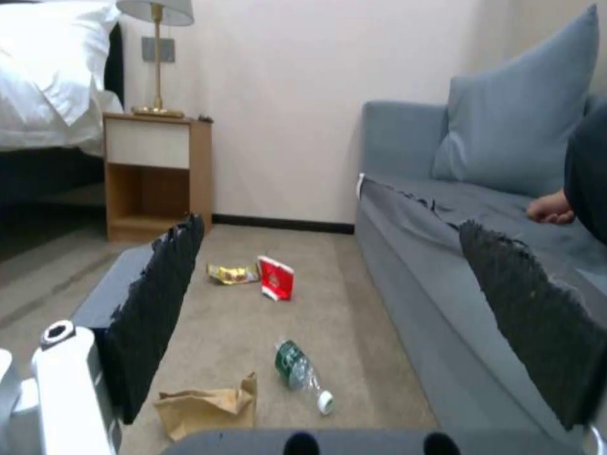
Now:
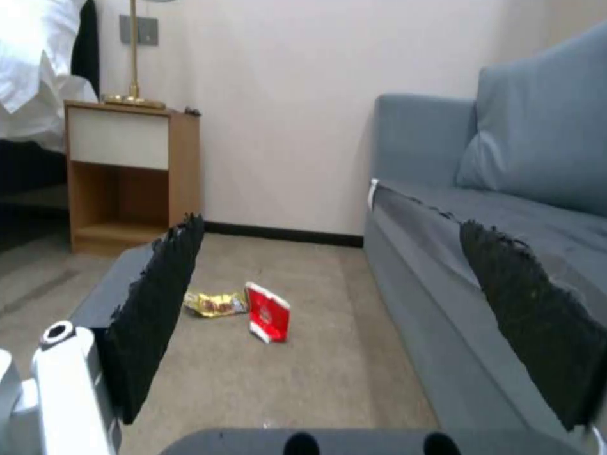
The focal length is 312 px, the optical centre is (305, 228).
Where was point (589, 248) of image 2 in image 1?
[500, 214]
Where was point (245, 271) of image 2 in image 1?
[254, 253]
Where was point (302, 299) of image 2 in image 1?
[302, 272]
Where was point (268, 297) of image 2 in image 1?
[276, 266]
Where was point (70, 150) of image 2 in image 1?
[107, 154]
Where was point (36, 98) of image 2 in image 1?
[86, 112]
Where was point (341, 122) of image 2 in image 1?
[334, 125]
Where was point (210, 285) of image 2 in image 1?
[227, 262]
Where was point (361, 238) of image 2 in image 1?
[352, 226]
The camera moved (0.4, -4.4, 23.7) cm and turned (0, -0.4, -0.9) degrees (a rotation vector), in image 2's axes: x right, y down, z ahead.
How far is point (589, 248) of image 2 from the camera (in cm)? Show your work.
In image 1: (500, 214)
Lens distortion: small
Corrected for the turn = (500, 214) rotated by (0, 0.4, 0.9) degrees = (503, 217)
Parallax in x = 503 - 589 = -86 px
Pixels from centre = 503 - 305 = 198 px
Depth = (focal length × move right - pixels from centre × move ahead) / parallax = (312 × 0.4 - 198 × 23.7) / (-86) = (124.8 - 4692.6) / (-86) = -4567.8 / (-86) = 53.1 cm
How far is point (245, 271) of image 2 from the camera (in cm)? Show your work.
In image 1: (254, 253)
Lens distortion: small, but non-square pixels can throw off triangulation
Estimated depth ≈ 122.1 cm
